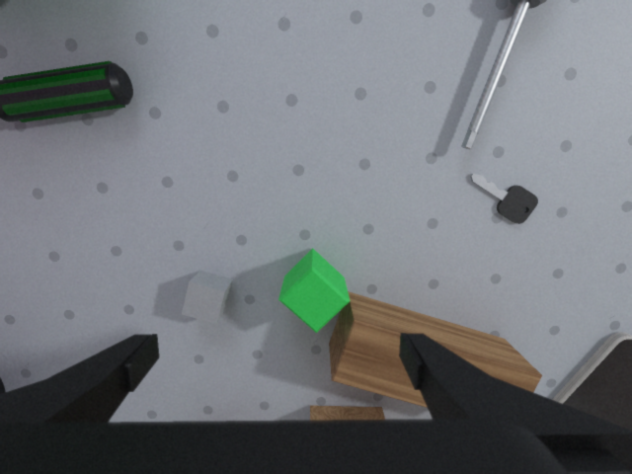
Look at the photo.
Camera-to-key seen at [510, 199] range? Approx. 23.6 cm.
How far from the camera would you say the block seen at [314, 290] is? Approx. 20.6 cm.
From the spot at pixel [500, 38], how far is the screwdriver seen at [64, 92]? Approx. 25.5 cm.
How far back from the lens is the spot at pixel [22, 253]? Approx. 24.7 cm.
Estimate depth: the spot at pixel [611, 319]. Approx. 25.9 cm.
